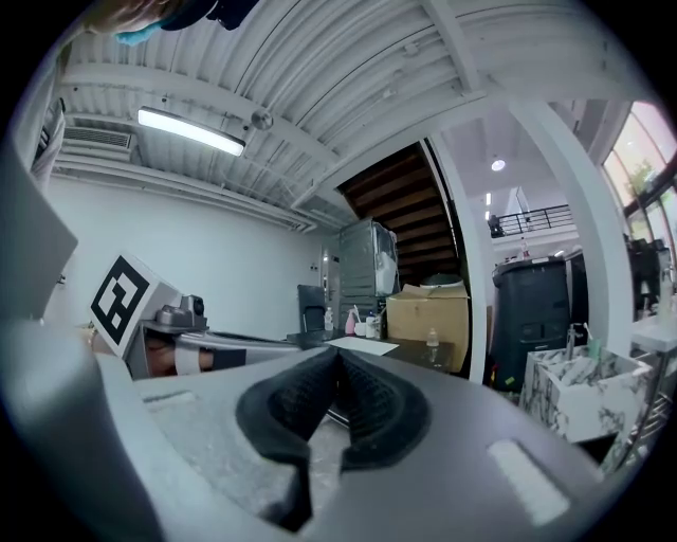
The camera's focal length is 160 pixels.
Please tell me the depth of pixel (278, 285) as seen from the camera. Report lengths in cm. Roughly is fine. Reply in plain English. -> Relative to the camera, pixel (278, 285) sits at a depth of 269 cm.
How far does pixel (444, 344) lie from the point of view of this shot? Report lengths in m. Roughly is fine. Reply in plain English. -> Pixel (444, 344) lies at roughly 0.78 m from the camera.
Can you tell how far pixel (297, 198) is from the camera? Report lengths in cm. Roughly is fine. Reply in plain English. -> In camera coordinates, pixel (297, 198) has a depth of 230 cm.
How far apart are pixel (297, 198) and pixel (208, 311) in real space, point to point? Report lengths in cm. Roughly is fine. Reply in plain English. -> The straight-line distance between pixel (297, 198) and pixel (208, 311) is 212 cm.
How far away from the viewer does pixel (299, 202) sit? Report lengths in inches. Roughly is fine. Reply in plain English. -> Along the camera's viewing axis, pixel (299, 202) is 91 in out.
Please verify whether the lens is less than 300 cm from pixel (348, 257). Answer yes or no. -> Yes
